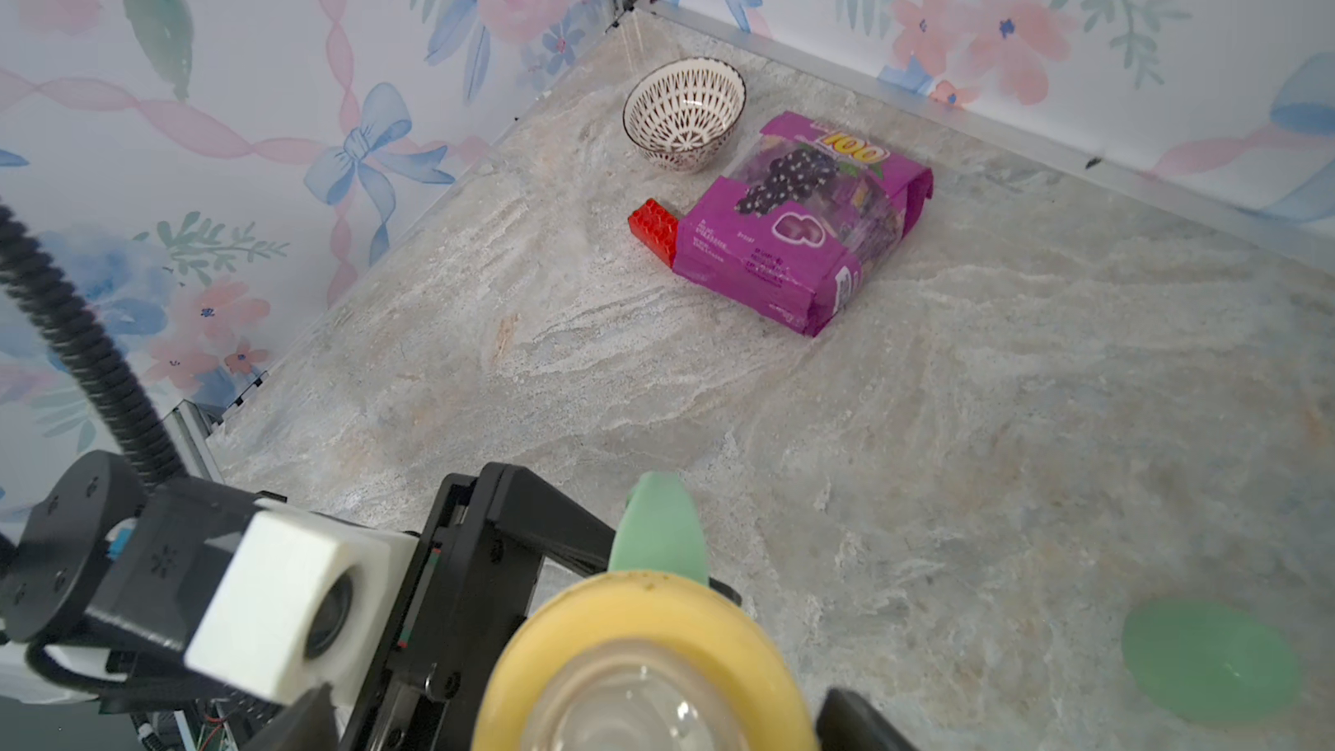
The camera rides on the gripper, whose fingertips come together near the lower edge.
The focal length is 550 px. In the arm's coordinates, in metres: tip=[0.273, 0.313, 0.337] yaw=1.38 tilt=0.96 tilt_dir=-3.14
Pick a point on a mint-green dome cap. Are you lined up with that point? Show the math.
Mint-green dome cap: pixel (1209, 664)
Spot straight below the gripper: (594, 721)
Offset right in the picture ≈ 0.259 m
Offset up in the picture ≈ 0.027 m
Picture right, in the arm's axes = (cos(yaw), sin(yaw)) = (cos(1.38), sin(1.38)) = (0.190, 0.982)
Picture up, in the arm's axes = (-sin(yaw), cos(yaw)) = (-0.982, 0.190)
Move = offset right · picture right + offset up · picture up = 0.259 · (0.190, 0.982) + 0.027 · (-0.982, 0.190) = (0.023, 0.259) m
New position = tip + move = (0.273, 0.313) + (0.023, 0.259) = (0.296, 0.572) m
Distance to move = √(0.023² + 0.259²) = 0.260 m
Lined up (within 0.02 m)? 0.260 ≥ 0.02, so no
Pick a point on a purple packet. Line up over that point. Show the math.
Purple packet: pixel (802, 224)
Spot straight below the gripper: (594, 721)
Offset right in the picture ≈ 0.095 m
Offset up in the picture ≈ 0.309 m
Picture right, in the arm's axes = (cos(yaw), sin(yaw)) = (cos(1.38), sin(1.38)) = (0.190, 0.982)
Picture up, in the arm's axes = (-sin(yaw), cos(yaw)) = (-0.982, 0.190)
Move = offset right · picture right + offset up · picture up = 0.095 · (0.190, 0.982) + 0.309 · (-0.982, 0.190) = (-0.285, 0.152) m
New position = tip + move = (0.273, 0.313) + (-0.285, 0.152) = (-0.012, 0.465) m
Distance to move = √((-0.285)² + 0.152²) = 0.323 m
Lined up already (within 0.02 m)? 0.323 ≥ 0.02, so no
